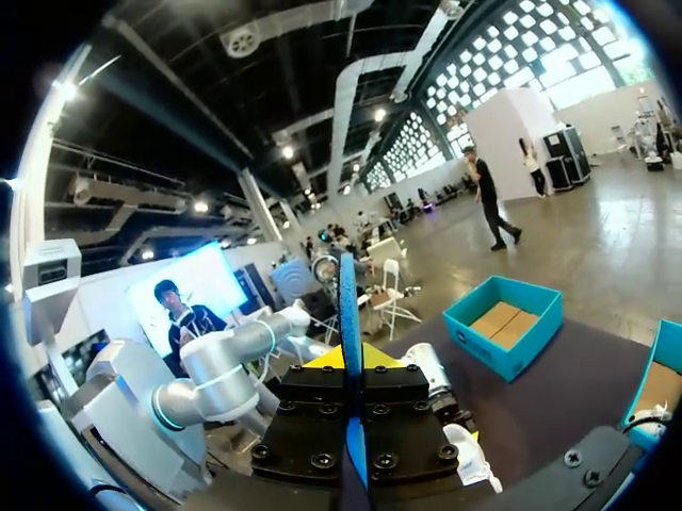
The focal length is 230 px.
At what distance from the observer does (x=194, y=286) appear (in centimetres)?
155.6

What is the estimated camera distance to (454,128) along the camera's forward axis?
18.483 ft

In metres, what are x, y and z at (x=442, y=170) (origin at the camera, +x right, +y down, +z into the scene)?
(3.057, -3.210, 7.049)

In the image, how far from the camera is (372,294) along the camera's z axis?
248.1 cm

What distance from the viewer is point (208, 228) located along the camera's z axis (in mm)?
5943

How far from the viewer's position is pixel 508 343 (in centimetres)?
61.8

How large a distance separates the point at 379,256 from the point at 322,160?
18.792 feet

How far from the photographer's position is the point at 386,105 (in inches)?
235.06

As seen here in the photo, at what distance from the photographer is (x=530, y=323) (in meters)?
0.625

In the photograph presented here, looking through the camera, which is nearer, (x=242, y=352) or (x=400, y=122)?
(x=242, y=352)

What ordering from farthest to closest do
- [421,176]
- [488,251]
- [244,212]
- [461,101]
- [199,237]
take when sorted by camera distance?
[421,176]
[244,212]
[199,237]
[461,101]
[488,251]

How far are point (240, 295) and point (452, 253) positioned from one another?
11.627 ft

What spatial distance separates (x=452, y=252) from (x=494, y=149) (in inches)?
126.66

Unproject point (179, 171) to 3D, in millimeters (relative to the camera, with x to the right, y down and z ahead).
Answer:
(-4391, -2239, 3966)

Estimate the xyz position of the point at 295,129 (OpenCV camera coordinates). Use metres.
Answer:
(-1.679, -3.691, 5.314)

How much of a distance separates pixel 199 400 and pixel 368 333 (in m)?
2.687

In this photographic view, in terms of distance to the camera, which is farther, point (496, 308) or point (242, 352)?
point (496, 308)

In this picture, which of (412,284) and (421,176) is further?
(421,176)

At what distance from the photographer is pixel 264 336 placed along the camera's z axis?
52.4 cm

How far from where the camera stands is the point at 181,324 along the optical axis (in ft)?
3.930

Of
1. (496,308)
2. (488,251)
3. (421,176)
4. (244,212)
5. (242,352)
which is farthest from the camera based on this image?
(421,176)

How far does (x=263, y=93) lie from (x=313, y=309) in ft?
15.264

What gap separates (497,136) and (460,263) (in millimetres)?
3619
